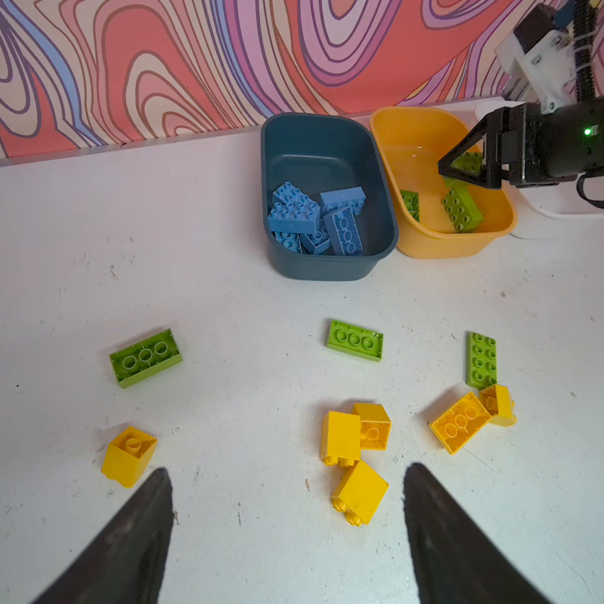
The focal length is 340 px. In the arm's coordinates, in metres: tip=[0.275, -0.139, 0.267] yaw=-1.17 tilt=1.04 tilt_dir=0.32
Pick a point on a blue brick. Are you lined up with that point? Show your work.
Blue brick: pixel (340, 221)
Spot straight below the gripper: (245, 516)
Gap right in the image ≈ 0.101 m
Gap up in the image ≈ 0.294 m
Image right, in the arm's axes = (cos(yaw), sin(yaw)) = (cos(-1.17), sin(-1.17)) = (0.390, -0.921)
Image up, in the arm's axes = (-sin(yaw), cos(yaw)) = (0.921, 0.390)
Move = gap right × image right + gap up × image up = 0.101 × (0.390, -0.921) + 0.294 × (0.921, 0.390) = (0.310, 0.022) m
Target = tip + move = (0.275, -0.139) + (0.310, 0.022) = (0.585, -0.117) m
Distance to move = √(0.310² + 0.022²) = 0.311 m
Lined up (within 0.02 m)? 0.311 ≥ 0.02, so no
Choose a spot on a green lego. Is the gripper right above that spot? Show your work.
Green lego: pixel (152, 355)
Spot straight below the gripper: (245, 516)
Gap right in the image ≈ -0.104 m
Gap up in the image ≈ 0.134 m
Image right, in the arm's axes = (cos(yaw), sin(yaw)) = (cos(-1.17), sin(-1.17)) = (0.390, -0.921)
Image up, in the arm's axes = (-sin(yaw), cos(yaw)) = (0.921, 0.390)
Move = gap right × image right + gap up × image up = -0.104 × (0.390, -0.921) + 0.134 × (0.921, 0.390) = (0.083, 0.148) m
Target = tip + move = (0.275, -0.139) + (0.083, 0.148) = (0.358, 0.009) m
Distance to move = √(0.083² + 0.148²) = 0.170 m
Lined up (within 0.02 m)? 0.170 ≥ 0.02, so no
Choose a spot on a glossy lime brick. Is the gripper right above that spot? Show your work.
Glossy lime brick: pixel (480, 347)
Spot straight below the gripper: (245, 516)
Gap right in the image ≈ 0.274 m
Gap up in the image ≈ 0.160 m
Image right, in the arm's axes = (cos(yaw), sin(yaw)) = (cos(-1.17), sin(-1.17)) = (0.390, -0.921)
Image up, in the arm's axes = (-sin(yaw), cos(yaw)) = (0.921, 0.390)
Move = gap right × image right + gap up × image up = 0.274 × (0.390, -0.921) + 0.160 × (0.921, 0.390) = (0.254, -0.190) m
Target = tip + move = (0.275, -0.139) + (0.254, -0.190) = (0.529, -0.329) m
Distance to move = √(0.254² + (-0.190)²) = 0.317 m
Lined up (within 0.02 m)? 0.317 ≥ 0.02, so no
